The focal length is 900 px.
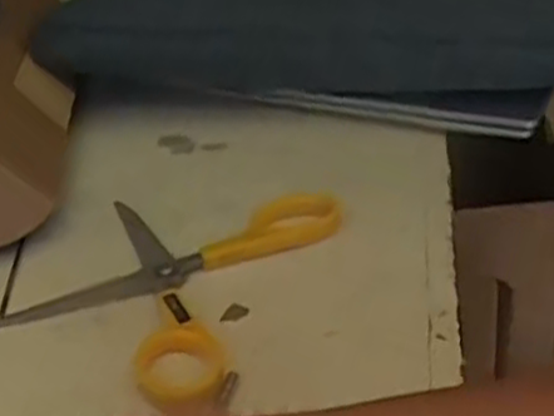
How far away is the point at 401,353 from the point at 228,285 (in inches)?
3.56

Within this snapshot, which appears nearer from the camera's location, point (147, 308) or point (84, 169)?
point (147, 308)

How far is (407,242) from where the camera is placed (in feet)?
1.526

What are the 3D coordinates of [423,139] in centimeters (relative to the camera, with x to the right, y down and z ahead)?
(8.8, -4.1, 55.1)

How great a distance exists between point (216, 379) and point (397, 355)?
8.6 cm

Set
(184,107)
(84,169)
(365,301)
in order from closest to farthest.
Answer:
(365,301)
(84,169)
(184,107)

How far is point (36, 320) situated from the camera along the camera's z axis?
0.438 meters

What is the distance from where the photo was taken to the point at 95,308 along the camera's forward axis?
1.447ft

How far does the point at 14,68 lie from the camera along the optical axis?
0.562 meters

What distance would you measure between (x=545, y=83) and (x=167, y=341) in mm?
264

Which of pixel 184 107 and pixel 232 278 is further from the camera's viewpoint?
pixel 184 107

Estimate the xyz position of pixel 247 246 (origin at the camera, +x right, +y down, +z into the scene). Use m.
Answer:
(-0.015, 0.020, 0.467)

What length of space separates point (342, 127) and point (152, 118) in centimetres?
13.3

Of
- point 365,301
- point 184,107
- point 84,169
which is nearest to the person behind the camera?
point 365,301

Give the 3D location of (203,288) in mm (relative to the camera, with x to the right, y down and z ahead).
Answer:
(-36, 39, 438)

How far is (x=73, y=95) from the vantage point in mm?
592

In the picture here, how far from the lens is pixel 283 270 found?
453mm

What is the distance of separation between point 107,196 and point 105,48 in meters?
0.131

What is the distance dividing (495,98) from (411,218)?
10.6 centimetres

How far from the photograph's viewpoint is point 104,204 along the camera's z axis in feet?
1.715

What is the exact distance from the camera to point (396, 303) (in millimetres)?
433

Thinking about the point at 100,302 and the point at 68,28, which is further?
the point at 68,28

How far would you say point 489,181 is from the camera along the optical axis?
0.801 meters
